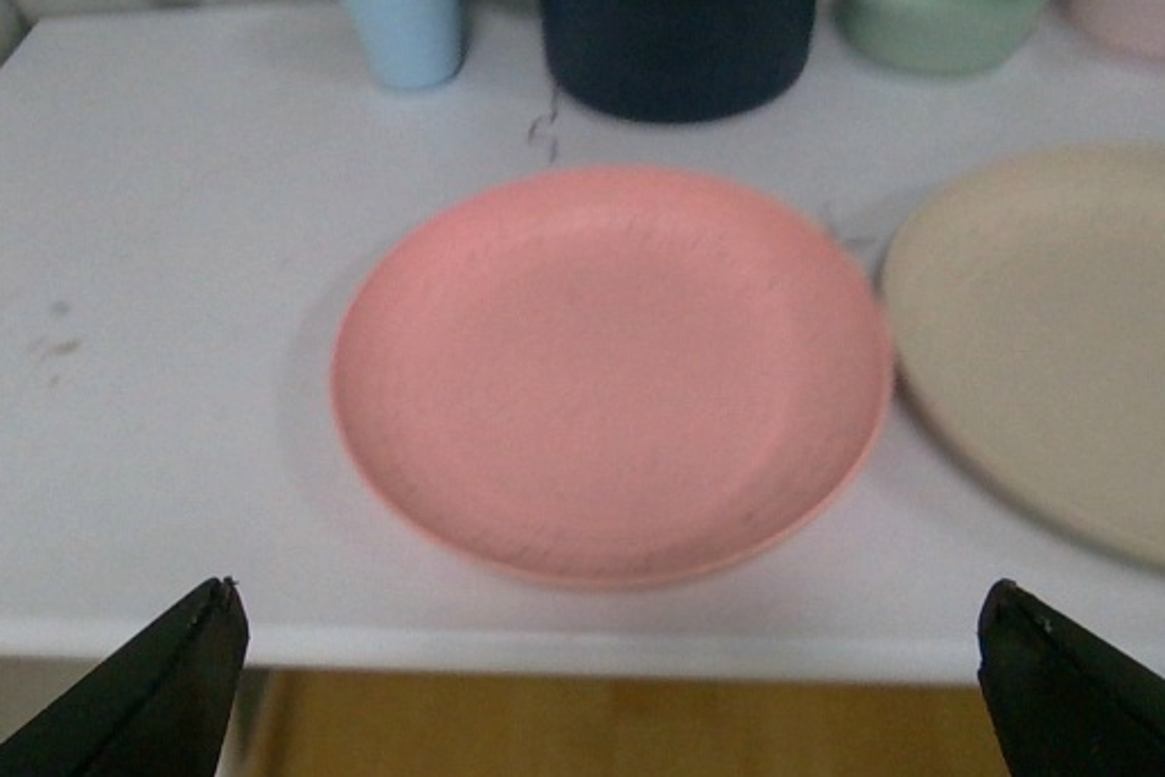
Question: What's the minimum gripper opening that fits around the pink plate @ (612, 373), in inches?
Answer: 8.8in

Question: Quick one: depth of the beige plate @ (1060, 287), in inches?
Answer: 15.6in

